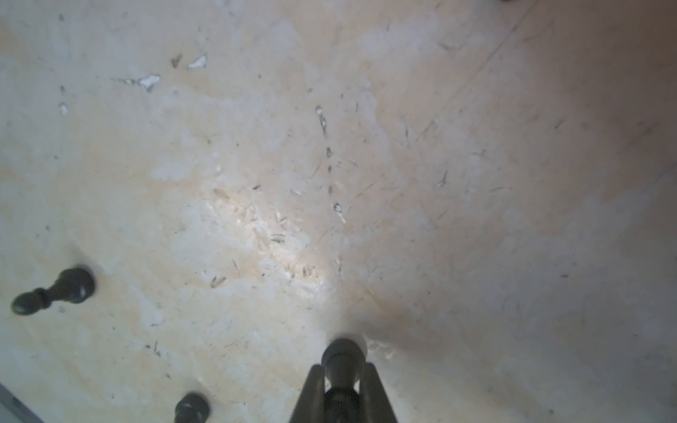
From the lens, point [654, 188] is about 7.8 centimeters away.
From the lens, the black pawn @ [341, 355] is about 10.2 centimeters away.
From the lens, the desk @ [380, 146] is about 9.1 centimeters away.
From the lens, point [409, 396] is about 10.8 centimeters away.
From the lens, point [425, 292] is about 9.8 centimeters away.
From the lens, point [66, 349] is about 14.1 centimeters away.
